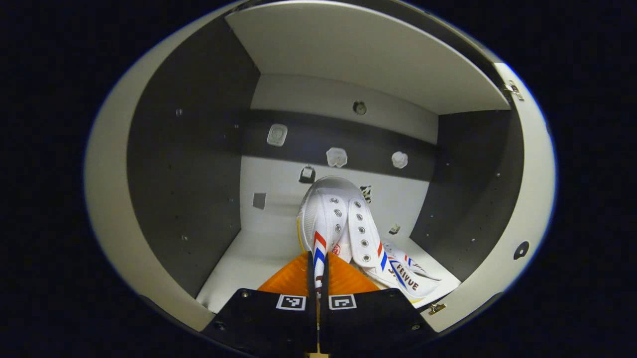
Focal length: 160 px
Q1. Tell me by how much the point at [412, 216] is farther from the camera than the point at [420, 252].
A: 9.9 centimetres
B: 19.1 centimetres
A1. A

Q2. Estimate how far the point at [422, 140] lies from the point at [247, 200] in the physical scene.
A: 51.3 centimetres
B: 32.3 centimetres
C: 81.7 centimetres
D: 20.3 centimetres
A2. A

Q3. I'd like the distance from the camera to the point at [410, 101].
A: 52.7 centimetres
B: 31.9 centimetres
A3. B

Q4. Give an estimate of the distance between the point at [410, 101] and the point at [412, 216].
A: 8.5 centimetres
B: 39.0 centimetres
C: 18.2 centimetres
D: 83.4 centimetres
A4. B

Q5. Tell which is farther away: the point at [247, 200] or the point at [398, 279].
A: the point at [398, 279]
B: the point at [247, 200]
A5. B

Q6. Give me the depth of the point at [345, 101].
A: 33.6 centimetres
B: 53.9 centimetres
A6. A

